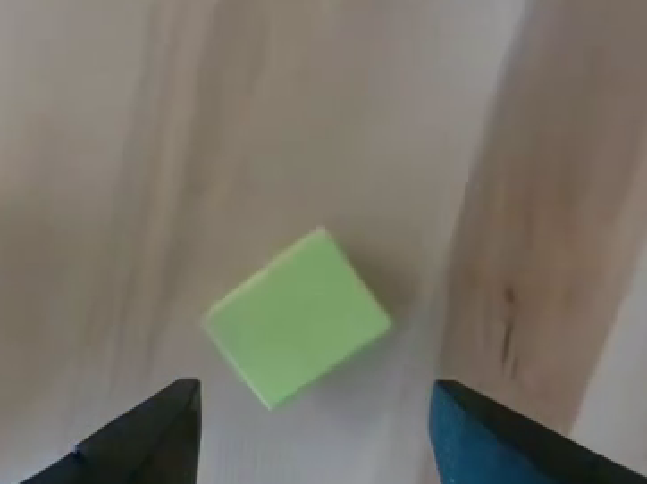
[request] how far forward along the gripper's axis is the light green block at (301,315) relative to the finger tips
Answer in inches.
[reply] Looks like 1.2 inches.
[request] How do I reposition the tool tip sideways and up or down so it's aimed at the light green block at (301,315) in inches?
[reply] The offset is 0.1 inches to the left and 0.3 inches up.
